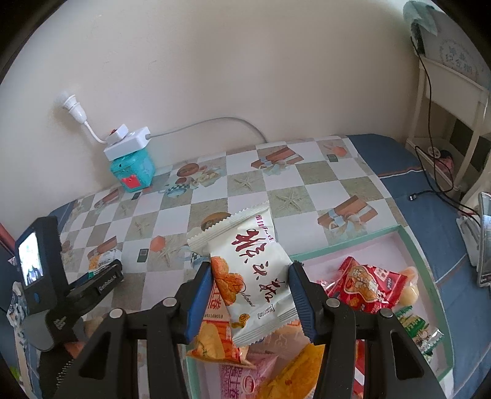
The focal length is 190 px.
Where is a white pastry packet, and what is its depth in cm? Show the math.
Location: (249, 265)
Edge pixels: (219, 289), (289, 257)
Size in pixels = √((289 - 219)² + (289 - 257)²) = 77 px
True size ≈ 5.0 cm
Depth = focal length · true size / size in pixels = 190 · 5.0 / 77 = 12.3 cm
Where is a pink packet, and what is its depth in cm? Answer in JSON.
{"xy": [241, 377], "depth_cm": 12.1}
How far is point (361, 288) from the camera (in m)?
0.16
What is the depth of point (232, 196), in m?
0.32
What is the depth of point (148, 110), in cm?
31.3
